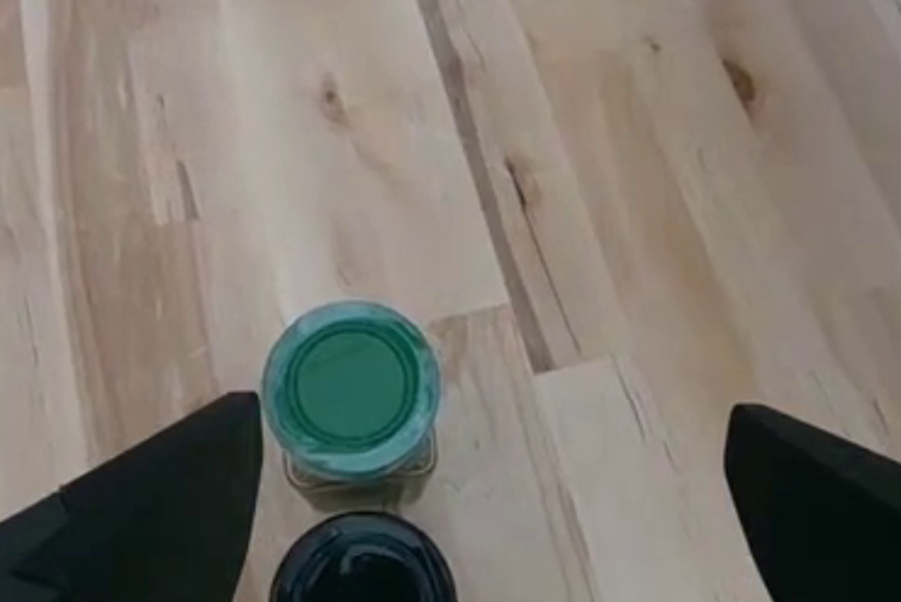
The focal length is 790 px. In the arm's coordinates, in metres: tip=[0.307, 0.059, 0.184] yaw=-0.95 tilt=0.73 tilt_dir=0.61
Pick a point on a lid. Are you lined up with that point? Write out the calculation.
Lid: at (364, 600)
Going straight down, the gripper lands at: (447, 538)
Offset right in the picture ~ -0.023 m
Offset up in the picture ~ -0.023 m
Picture right, in the arm's axes = (cos(yaw), sin(yaw)) = (cos(-0.95), sin(-0.95)) = (0.582, -0.813)
Picture up, in the arm's axes = (-sin(yaw), cos(yaw)) = (0.813, 0.582)
Move = offset right * picture right + offset up * picture up = -0.023 * (0.582, -0.813) + (-0.023) * (0.813, 0.582) = (-0.032, 0.005) m
Goal = tip + move = (0.307, 0.059) + (-0.032, 0.005) = (0.275, 0.064) m
Distance to move = sqrt((-0.032)**2 + 0.005**2) = 0.032 m
Lined up (within 0.02 m)? 0.032 >= 0.02, so no
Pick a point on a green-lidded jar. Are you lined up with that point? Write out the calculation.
Green-lidded jar: at (354, 381)
Going straight down, the gripper lands at: (447, 538)
Offset right in the picture ~ -0.028 m
Offset up in the picture ~ 0.030 m
Picture right, in the arm's axes = (cos(yaw), sin(yaw)) = (cos(-0.95), sin(-0.95)) = (0.582, -0.813)
Picture up, in the arm's axes = (-sin(yaw), cos(yaw)) = (0.813, 0.582)
Move = offset right * picture right + offset up * picture up = -0.028 * (0.582, -0.813) + 0.030 * (0.813, 0.582) = (0.008, 0.040) m
Goal = tip + move = (0.307, 0.059) + (0.008, 0.040) = (0.315, 0.099) m
Distance to move = sqrt(0.008**2 + 0.040**2) = 0.041 m
Lined up (within 0.02 m)? 0.041 >= 0.02, so no
